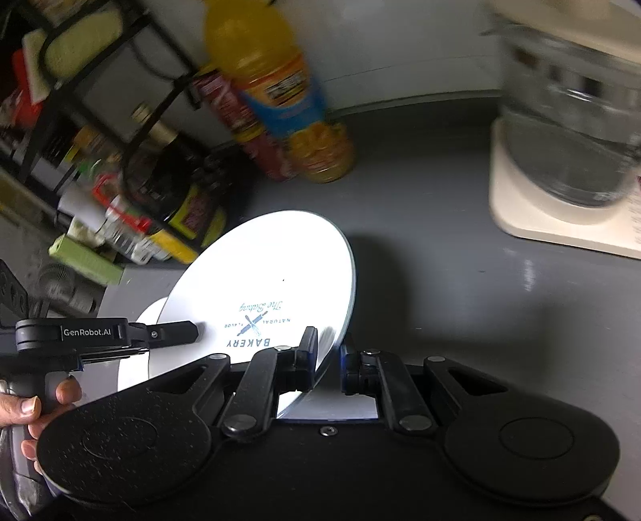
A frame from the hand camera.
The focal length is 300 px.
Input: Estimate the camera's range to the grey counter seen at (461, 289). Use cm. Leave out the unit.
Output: 24.6
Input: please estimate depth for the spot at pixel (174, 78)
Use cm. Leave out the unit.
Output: 30.9
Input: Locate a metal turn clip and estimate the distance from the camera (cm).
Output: not in view
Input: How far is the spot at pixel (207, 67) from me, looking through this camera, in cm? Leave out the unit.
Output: 26.6
